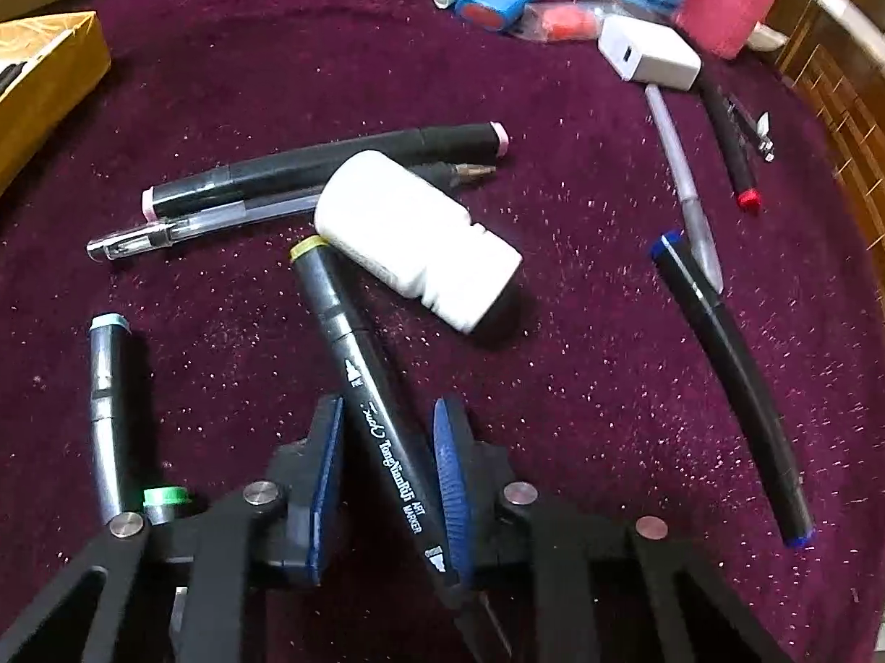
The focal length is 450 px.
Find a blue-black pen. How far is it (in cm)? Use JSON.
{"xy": [727, 352], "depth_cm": 13.1}
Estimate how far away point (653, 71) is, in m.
0.21
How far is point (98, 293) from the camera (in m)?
0.14
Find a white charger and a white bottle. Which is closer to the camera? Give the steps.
White charger: at (647, 52), depth ≈ 20.3 cm
White bottle: at (386, 218), depth ≈ 12.8 cm
Comparison: 12.8 < 20.3
Closer to the camera: white bottle
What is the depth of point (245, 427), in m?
0.13
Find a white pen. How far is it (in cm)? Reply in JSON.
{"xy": [699, 235], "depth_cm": 15.9}
